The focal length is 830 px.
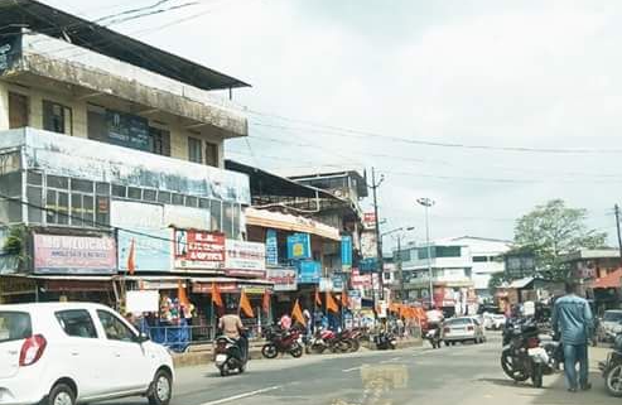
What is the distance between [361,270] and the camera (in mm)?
65350

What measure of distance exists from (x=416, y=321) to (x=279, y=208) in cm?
2132

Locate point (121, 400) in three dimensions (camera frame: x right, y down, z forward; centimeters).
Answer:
(-305, 319, 1335)

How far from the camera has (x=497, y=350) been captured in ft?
99.1

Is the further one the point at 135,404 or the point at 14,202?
the point at 14,202

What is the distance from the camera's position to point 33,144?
26145 mm

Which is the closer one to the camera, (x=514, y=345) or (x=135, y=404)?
(x=135, y=404)

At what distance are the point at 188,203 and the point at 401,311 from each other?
2703cm

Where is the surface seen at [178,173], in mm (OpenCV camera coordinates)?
(-5335, -1169, 33332)

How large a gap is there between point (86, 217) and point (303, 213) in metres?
22.7

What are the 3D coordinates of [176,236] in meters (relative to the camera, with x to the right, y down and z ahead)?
(-5.19, 1.31, 31.84)

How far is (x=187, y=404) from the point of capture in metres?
12.6

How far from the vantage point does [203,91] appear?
1421 inches

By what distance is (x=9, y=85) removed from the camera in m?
27.3

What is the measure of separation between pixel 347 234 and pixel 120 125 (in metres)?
31.0

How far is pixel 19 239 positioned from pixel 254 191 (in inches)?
920

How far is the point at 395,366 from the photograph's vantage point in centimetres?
2077

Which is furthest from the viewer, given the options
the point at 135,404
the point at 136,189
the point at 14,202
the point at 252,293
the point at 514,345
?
the point at 252,293

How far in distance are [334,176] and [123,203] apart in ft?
111

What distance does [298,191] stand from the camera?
1969 inches

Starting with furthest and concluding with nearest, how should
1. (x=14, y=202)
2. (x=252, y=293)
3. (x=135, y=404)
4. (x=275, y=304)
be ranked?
(x=275, y=304) > (x=252, y=293) > (x=14, y=202) > (x=135, y=404)

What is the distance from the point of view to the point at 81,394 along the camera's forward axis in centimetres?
1044
